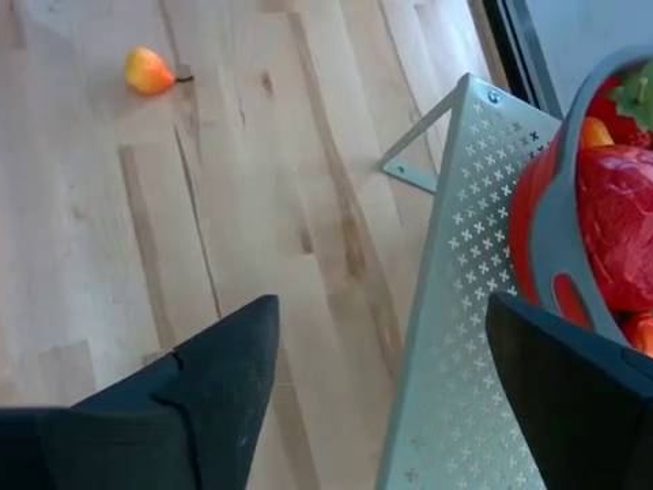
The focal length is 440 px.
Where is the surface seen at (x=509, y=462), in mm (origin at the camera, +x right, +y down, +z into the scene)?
(103, 122, 244)

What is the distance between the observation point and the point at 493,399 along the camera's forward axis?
0.25 metres

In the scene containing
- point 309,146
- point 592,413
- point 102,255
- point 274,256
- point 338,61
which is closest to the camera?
point 592,413

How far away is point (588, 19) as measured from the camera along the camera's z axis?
6.147 ft

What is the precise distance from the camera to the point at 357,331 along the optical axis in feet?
1.22

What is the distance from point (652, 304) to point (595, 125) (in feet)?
0.33

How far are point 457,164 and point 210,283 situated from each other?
0.20 metres

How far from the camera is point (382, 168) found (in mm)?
409

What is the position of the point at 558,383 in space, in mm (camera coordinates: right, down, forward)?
(41, 24, 75)

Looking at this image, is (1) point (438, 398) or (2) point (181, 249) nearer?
(1) point (438, 398)

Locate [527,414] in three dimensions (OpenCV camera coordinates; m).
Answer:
(0.040, 0.034, 0.087)

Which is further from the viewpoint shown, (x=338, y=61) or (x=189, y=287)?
(x=338, y=61)

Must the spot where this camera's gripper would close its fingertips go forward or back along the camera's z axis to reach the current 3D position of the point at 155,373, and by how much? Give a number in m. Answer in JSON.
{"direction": "back", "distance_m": 0.040}

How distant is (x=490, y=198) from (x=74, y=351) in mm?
292

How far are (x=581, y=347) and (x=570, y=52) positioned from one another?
214.9cm

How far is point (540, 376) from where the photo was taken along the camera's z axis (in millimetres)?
81

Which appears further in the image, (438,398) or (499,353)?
(438,398)

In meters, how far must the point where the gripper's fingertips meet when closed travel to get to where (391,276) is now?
0.29

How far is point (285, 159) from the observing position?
1.249ft

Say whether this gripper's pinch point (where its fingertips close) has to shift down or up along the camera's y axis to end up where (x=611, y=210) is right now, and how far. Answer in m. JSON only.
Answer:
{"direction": "up", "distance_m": 0.033}

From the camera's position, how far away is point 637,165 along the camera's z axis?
0.19 meters

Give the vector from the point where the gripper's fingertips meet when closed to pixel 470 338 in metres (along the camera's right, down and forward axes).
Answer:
(0.066, 0.036, 0.143)

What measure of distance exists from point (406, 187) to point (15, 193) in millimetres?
305

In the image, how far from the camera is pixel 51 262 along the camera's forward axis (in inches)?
12.25

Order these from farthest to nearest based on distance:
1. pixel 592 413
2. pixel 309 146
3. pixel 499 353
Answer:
1. pixel 309 146
2. pixel 499 353
3. pixel 592 413

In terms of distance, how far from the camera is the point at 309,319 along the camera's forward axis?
14.25 inches

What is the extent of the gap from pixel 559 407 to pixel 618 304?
154 mm
